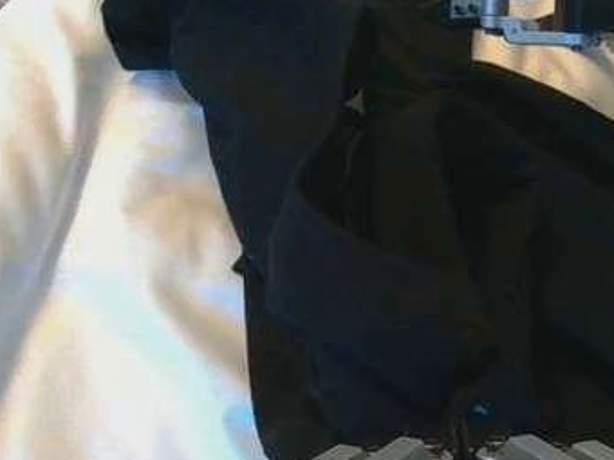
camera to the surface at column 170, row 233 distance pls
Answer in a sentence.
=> The surface at column 170, row 233 sits 14.9 inches from the camera.
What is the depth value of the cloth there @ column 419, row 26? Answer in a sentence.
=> The distance from the camera to the cloth there @ column 419, row 26 is 17.4 inches.
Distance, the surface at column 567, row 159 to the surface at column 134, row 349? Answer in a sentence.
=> Measured point to point, the surface at column 567, row 159 and the surface at column 134, row 349 are 9.5 inches apart.
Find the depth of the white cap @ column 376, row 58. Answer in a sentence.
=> No white cap in view, so I can't say.
